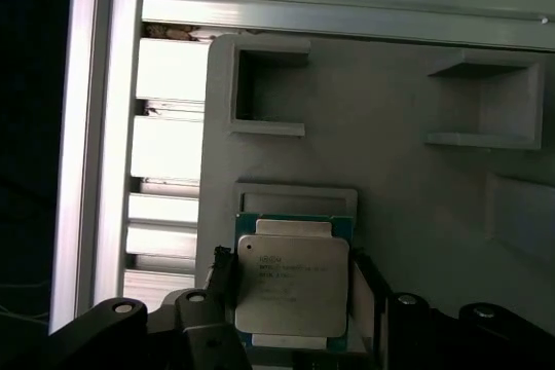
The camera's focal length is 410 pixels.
| object width the grey holder block near x=491, y=91 | 4.7 cm. |
| the grey holder block near x=491, y=91 depth (from camera) | 18.7 cm. |
